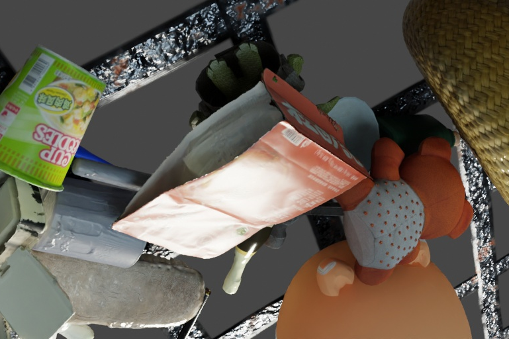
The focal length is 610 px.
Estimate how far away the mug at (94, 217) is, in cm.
63.7
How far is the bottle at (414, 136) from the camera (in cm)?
80.7
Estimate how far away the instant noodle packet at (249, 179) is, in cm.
62.0
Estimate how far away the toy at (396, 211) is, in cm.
72.5
